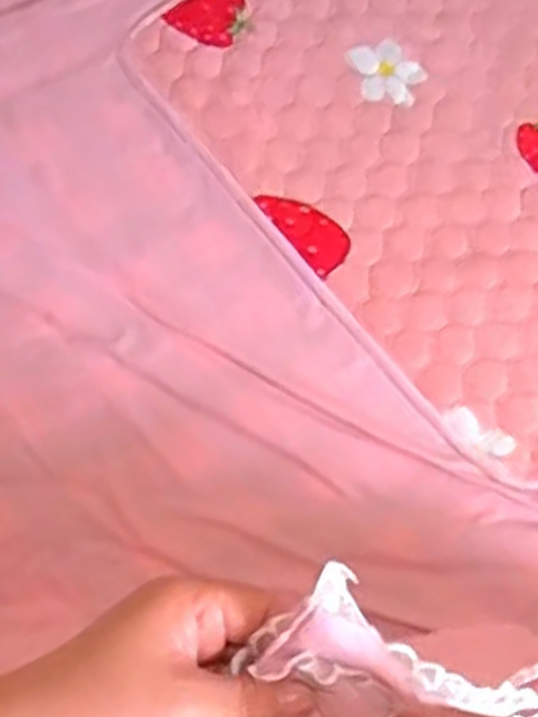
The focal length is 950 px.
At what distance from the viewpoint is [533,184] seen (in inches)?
41.55

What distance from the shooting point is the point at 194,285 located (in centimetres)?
96.2

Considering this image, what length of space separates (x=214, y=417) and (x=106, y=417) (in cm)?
10.1

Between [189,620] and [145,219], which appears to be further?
[145,219]

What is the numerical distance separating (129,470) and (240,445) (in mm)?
105

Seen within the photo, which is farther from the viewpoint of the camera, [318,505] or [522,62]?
[522,62]

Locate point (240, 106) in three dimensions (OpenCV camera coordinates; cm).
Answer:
(-3.2, -28.2, 106.1)

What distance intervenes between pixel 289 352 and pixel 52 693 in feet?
2.060

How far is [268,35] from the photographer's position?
1121mm

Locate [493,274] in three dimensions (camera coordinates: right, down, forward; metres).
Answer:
(0.236, -0.088, 1.002)

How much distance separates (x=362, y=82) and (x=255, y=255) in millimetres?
257

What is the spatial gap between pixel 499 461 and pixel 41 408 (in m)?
0.436

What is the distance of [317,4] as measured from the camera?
1143 millimetres

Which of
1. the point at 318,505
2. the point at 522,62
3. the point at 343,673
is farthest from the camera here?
the point at 522,62

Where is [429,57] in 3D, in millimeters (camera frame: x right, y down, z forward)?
(190, -356, 1120)

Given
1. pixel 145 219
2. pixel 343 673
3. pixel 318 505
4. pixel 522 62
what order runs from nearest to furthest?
1. pixel 343 673
2. pixel 318 505
3. pixel 145 219
4. pixel 522 62

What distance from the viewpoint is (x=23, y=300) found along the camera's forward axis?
3.099 ft

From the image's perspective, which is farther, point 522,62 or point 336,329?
point 522,62

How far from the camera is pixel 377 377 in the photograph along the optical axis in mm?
945

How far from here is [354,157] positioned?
41.59 inches

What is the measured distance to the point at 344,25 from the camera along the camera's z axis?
1122 mm

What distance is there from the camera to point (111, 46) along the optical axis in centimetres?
108.9

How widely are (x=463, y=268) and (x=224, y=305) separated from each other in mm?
257
